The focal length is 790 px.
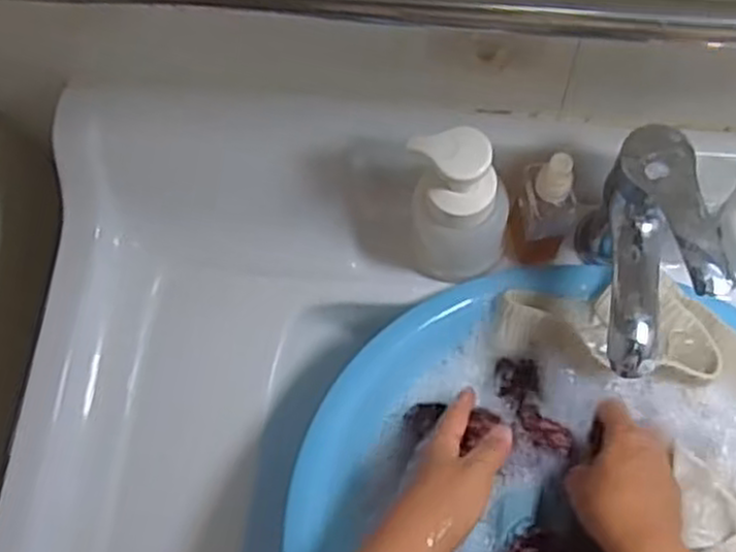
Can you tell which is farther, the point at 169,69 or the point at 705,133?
the point at 169,69

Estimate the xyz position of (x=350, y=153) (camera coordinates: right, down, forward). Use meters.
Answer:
(-0.011, -0.090, 0.575)

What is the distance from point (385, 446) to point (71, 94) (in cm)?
33.5

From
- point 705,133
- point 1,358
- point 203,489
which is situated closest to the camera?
point 705,133

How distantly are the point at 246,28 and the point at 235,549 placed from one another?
0.38 metres

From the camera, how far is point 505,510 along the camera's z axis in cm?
53.9

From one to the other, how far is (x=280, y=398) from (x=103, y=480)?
13.1 cm

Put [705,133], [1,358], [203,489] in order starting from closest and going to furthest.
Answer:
1. [705,133]
2. [203,489]
3. [1,358]

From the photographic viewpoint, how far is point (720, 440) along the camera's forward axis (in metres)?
0.53

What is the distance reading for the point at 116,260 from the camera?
60.4cm

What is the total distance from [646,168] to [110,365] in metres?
0.40

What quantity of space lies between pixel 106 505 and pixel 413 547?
10.39 inches

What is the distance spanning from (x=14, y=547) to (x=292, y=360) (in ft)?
0.71

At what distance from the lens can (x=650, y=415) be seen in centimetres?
54.5

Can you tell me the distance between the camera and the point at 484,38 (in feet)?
1.50

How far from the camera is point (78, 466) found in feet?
1.88

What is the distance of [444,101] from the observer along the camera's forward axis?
597 millimetres

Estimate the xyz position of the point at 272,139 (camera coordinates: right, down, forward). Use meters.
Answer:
(-0.073, -0.108, 0.625)

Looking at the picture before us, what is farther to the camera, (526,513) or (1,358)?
(1,358)

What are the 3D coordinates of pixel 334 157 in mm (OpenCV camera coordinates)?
(-22, -87, 575)

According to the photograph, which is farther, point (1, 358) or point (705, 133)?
point (1, 358)

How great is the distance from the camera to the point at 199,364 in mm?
615

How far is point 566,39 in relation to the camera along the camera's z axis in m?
0.47
